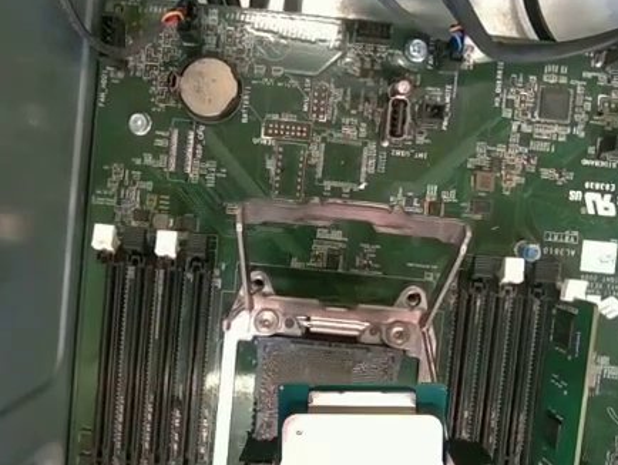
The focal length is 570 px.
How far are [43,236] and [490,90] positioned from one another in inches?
6.28

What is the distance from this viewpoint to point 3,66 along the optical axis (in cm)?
14.8

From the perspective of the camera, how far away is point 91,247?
20.3 centimetres

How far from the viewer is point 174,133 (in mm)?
203

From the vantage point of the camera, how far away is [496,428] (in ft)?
0.662

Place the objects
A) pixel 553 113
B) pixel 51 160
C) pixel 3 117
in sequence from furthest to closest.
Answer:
pixel 553 113, pixel 51 160, pixel 3 117

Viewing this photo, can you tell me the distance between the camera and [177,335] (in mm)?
203

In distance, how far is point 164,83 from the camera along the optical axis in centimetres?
20.3

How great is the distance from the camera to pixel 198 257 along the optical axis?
19.0 centimetres

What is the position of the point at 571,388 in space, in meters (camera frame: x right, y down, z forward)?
(0.085, 0.050, 0.177)

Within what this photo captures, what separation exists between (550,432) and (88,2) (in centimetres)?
21.4

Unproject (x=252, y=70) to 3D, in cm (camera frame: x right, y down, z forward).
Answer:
(-2.0, -5.7, 20.3)

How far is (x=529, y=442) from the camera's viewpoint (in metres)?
0.199

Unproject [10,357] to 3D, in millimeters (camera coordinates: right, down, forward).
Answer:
(-87, 37, 166)

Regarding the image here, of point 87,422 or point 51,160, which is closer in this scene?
point 51,160

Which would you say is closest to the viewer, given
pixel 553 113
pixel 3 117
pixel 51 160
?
pixel 3 117

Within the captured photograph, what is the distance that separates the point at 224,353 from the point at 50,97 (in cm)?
10.1

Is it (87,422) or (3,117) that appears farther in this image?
(87,422)

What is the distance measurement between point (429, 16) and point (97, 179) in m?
0.136

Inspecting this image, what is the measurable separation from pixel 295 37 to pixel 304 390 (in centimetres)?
12.3

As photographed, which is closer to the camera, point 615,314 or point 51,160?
point 51,160

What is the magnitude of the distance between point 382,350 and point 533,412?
0.059 meters

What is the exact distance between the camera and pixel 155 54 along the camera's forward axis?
0.203 m
